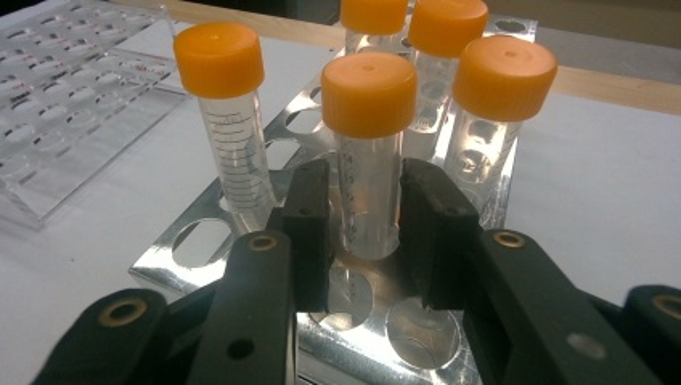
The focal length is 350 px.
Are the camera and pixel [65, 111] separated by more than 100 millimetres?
yes
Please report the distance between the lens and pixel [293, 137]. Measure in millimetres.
Approximately 146 millimetres.
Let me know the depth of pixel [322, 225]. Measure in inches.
The depth is 2.9 inches.
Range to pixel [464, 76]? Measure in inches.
Looks like 3.2 inches.
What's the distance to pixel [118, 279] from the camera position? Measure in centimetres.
I'd say 18.3 centimetres.
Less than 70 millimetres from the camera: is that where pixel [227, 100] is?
no
